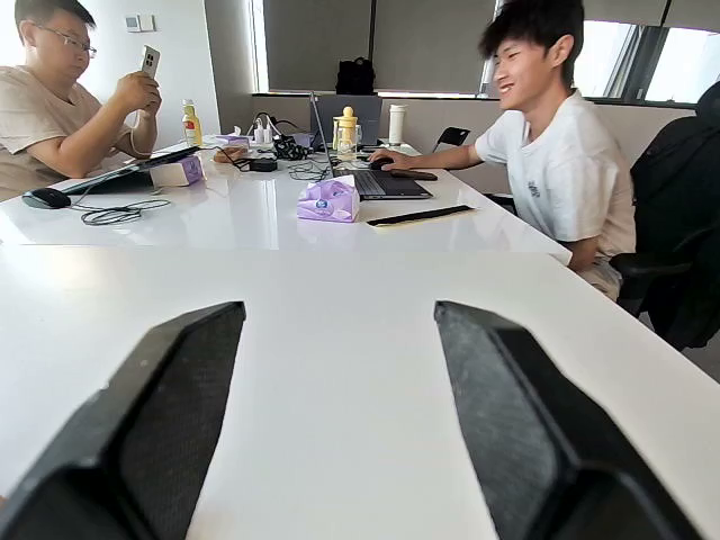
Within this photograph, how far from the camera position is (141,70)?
84.7 centimetres

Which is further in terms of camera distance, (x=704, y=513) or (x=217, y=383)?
(x=704, y=513)

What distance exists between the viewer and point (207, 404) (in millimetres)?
77

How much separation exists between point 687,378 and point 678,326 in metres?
0.735

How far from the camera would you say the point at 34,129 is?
0.870 m

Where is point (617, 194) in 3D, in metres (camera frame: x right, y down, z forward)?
(0.598, -0.217, 0.777)

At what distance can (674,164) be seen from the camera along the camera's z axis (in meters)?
0.856

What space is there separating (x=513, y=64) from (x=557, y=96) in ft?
0.407

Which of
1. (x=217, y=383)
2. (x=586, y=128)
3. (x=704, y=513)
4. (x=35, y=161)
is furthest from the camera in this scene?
(x=35, y=161)

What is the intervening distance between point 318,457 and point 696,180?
1.113m

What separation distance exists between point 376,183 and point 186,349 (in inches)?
34.93

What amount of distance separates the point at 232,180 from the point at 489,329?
978 millimetres

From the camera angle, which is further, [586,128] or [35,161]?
[35,161]

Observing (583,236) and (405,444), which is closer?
(405,444)

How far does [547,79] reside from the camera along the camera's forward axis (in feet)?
2.484

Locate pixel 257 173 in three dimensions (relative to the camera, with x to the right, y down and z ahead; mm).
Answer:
(-286, -339, 1005)

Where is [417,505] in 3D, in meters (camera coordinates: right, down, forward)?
(0.038, 0.130, 0.206)

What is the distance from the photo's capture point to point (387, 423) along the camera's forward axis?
0.842ft

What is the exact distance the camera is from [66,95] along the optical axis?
0.944 metres

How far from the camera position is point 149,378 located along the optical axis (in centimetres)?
6.1

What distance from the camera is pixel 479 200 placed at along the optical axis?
0.815 m

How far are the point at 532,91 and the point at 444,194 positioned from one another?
11.18 inches

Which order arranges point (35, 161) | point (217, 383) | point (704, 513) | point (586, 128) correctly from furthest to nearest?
point (35, 161) > point (586, 128) > point (704, 513) > point (217, 383)
